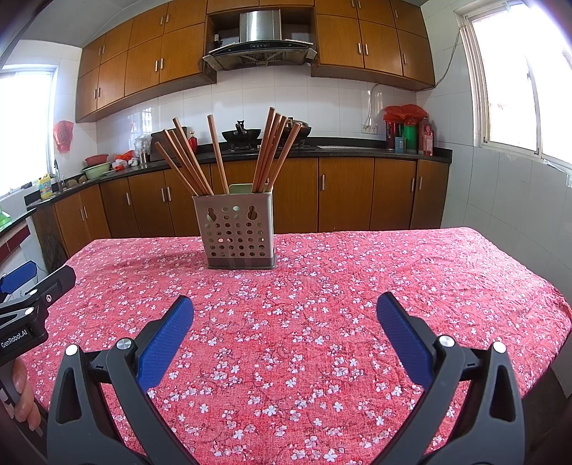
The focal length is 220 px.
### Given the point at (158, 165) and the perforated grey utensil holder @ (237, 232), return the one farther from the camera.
the point at (158, 165)

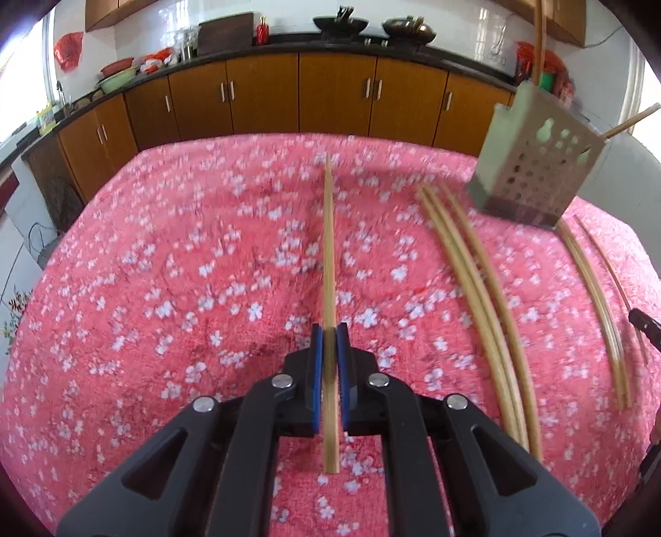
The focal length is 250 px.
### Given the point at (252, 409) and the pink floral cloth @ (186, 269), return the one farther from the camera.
the pink floral cloth @ (186, 269)

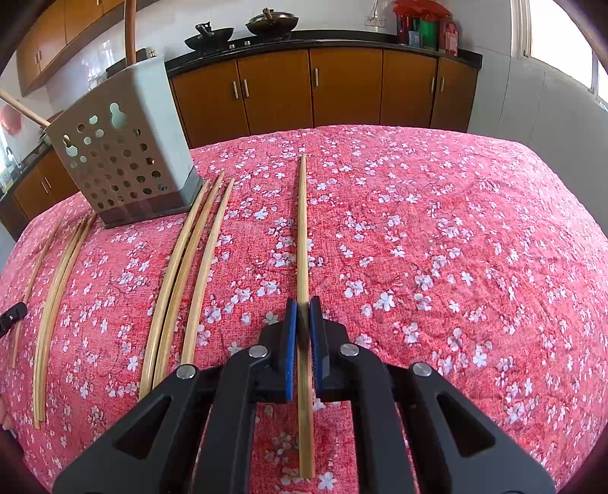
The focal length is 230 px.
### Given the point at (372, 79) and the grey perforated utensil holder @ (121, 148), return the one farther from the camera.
the point at (372, 79)

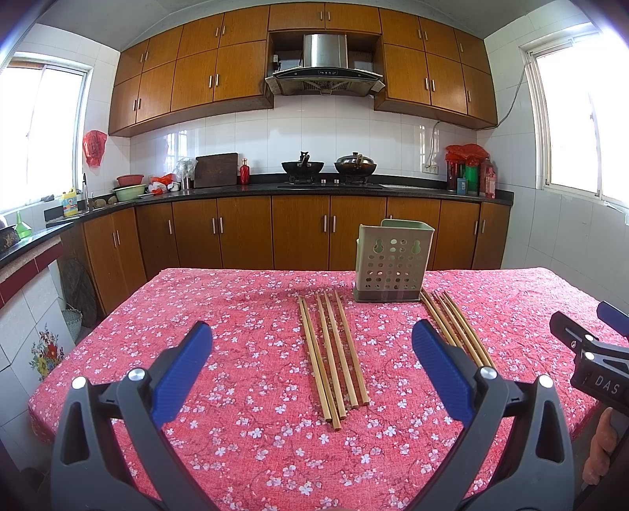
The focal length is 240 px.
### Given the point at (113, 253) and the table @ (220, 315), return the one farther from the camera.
the point at (113, 253)

